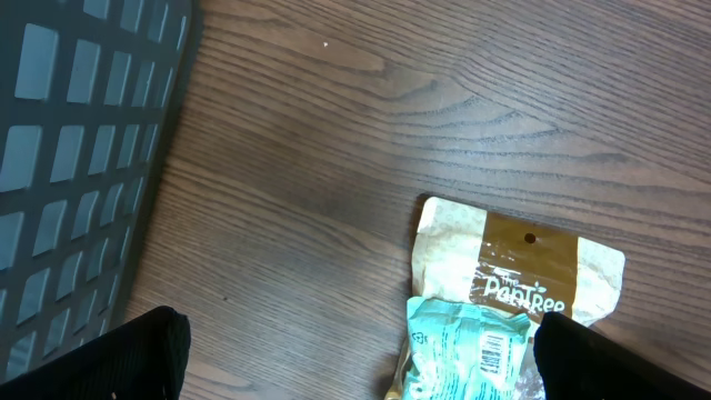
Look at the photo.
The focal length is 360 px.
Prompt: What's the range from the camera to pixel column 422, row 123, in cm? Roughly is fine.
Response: That's 26 centimetres.

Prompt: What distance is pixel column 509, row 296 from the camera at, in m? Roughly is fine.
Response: 0.24 metres or so.

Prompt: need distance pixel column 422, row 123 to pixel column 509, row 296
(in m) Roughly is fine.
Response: My estimate is 0.13 metres.

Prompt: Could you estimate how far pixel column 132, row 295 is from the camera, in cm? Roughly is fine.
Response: Its depth is about 30 centimetres.

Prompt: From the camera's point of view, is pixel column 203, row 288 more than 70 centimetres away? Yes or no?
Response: no

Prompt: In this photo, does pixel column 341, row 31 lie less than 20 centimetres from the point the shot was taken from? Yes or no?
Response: no

